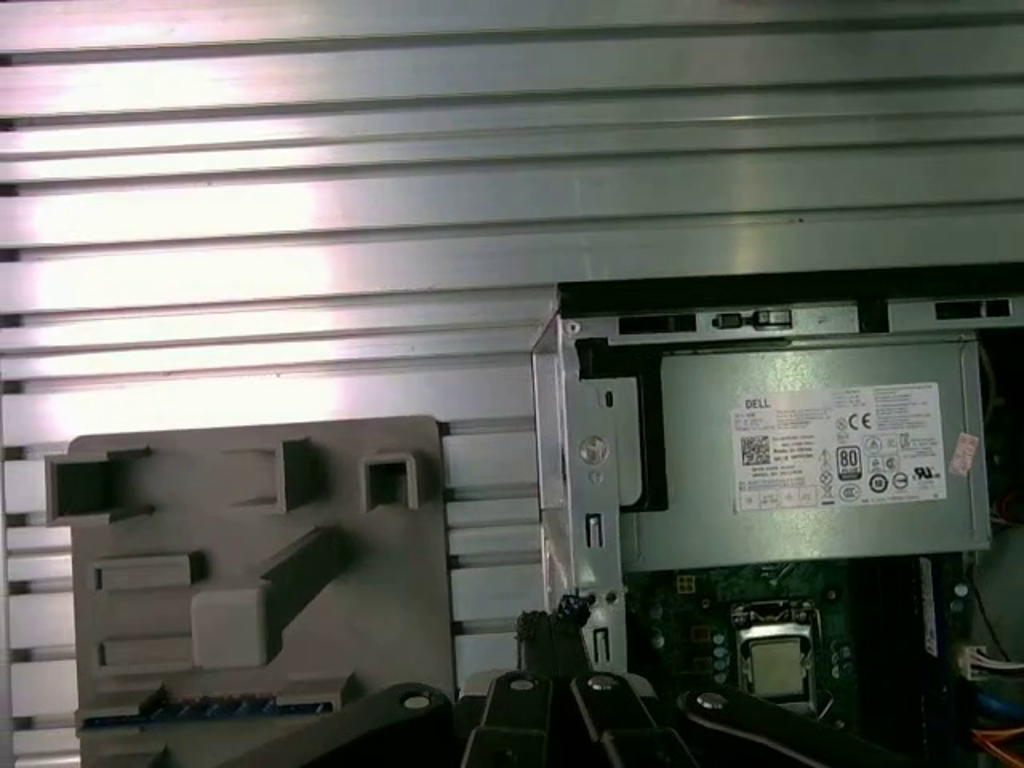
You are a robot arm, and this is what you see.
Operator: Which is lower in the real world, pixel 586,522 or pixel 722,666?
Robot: Pixel 722,666
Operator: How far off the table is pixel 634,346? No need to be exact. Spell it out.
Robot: One hundred sixty-seven millimetres
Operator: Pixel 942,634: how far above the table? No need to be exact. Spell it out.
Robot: Thirty-eight millimetres
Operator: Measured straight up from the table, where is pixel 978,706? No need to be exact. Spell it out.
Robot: Thirty-five millimetres
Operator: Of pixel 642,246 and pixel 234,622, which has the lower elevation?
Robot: Pixel 642,246
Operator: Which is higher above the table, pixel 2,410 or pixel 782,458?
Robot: Pixel 782,458
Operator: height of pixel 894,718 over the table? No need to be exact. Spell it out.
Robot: Sixteen millimetres
